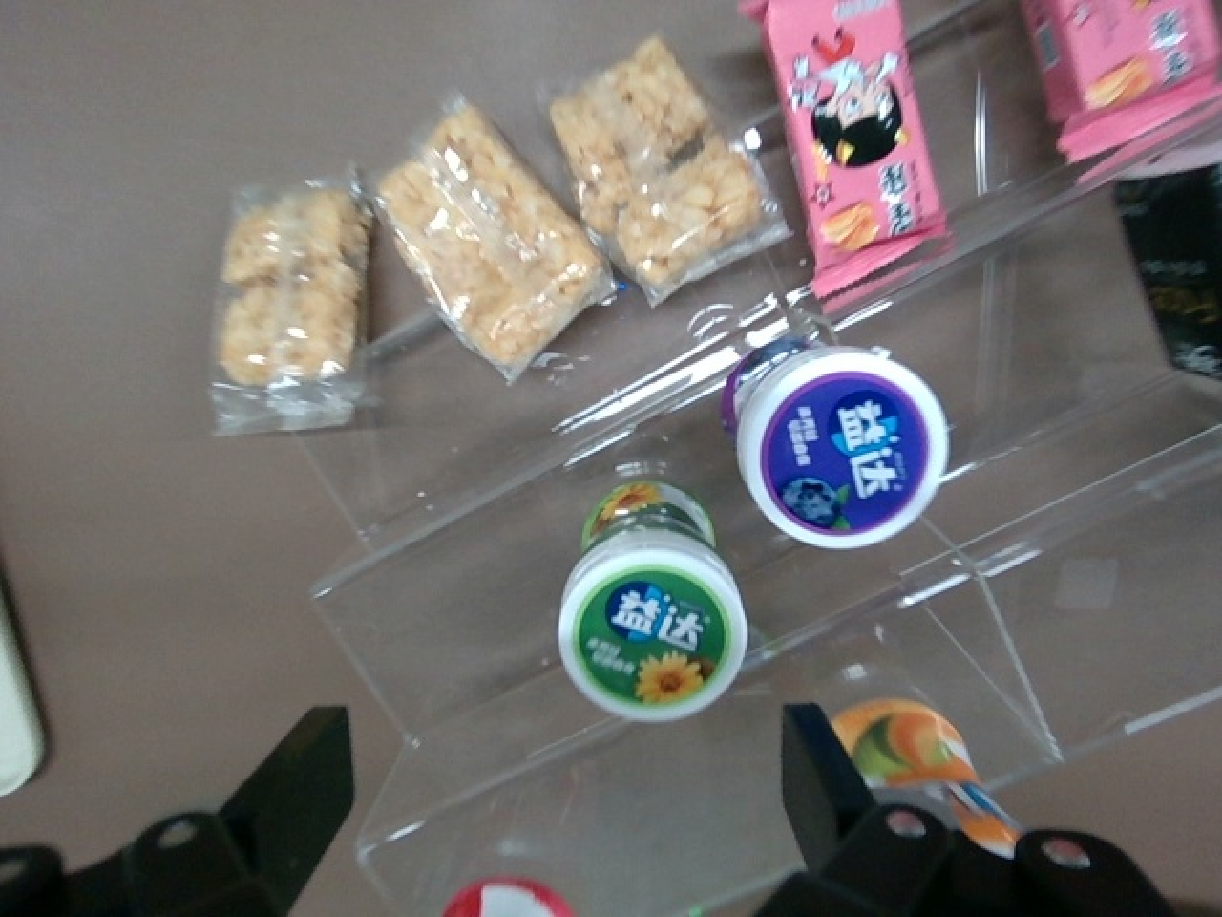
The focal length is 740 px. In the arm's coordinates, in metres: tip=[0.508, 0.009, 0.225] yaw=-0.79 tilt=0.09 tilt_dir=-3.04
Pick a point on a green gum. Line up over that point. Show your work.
Green gum: pixel (652, 627)
Where the gripper would land: (598, 605)
Offset right in the image ≈ 0.015 m
Offset up in the image ≈ -0.006 m
Image right, in the arm's axes = (cos(yaw), sin(yaw)) = (cos(-0.79), sin(-0.79)) = (0.704, -0.710)
Image up, in the arm's axes = (-sin(yaw), cos(yaw)) = (0.710, 0.704)
Move = offset right · image right + offset up · image up = 0.015 · (0.704, -0.710) + (-0.006) · (0.710, 0.704) = (0.006, -0.015) m
Goal = tip + move = (0.508, 0.009) + (0.006, -0.015) = (0.514, -0.006) m
Distance to move = √(0.006² + (-0.015)²) = 0.016 m
Already lined up (within 0.02 m)? 0.016 < 0.02, so yes
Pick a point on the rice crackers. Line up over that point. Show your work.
Rice crackers: pixel (493, 234)
Where the gripper would land: (598, 605)
Offset right in the image ≈ -0.055 m
Offset up in the image ≈ 0.116 m
Image right, in the arm's axes = (cos(yaw), sin(yaw)) = (cos(-0.79), sin(-0.79)) = (0.704, -0.710)
Image up, in the arm's axes = (-sin(yaw), cos(yaw)) = (0.710, 0.704)
Move = offset right · image right + offset up · image up = -0.055 · (0.704, -0.710) + 0.116 · (0.710, 0.704) = (0.044, 0.121) m
Goal = tip + move = (0.508, 0.009) + (0.044, 0.121) = (0.552, 0.130) m
Distance to move = √(0.044² + 0.121²) = 0.129 m
Already lined up (within 0.02 m)? 0.129 ≥ 0.02, so no
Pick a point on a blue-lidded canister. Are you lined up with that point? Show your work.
Blue-lidded canister: pixel (841, 446)
Where the gripper would land: (598, 605)
Offset right in the image ≈ 0.066 m
Offset up in the image ≈ 0.046 m
Image right, in the arm's axes = (cos(yaw), sin(yaw)) = (cos(-0.79), sin(-0.79)) = (0.704, -0.710)
Image up, in the arm's axes = (-sin(yaw), cos(yaw)) = (0.710, 0.704)
Move = offset right · image right + offset up · image up = 0.066 · (0.704, -0.710) + 0.046 · (0.710, 0.704) = (0.079, -0.014) m
Goal = tip + move = (0.508, 0.009) + (0.079, -0.014) = (0.587, -0.005) m
Distance to move = √(0.079² + (-0.014)²) = 0.080 m
Lined up (within 0.02 m)? 0.080 ≥ 0.02, so no
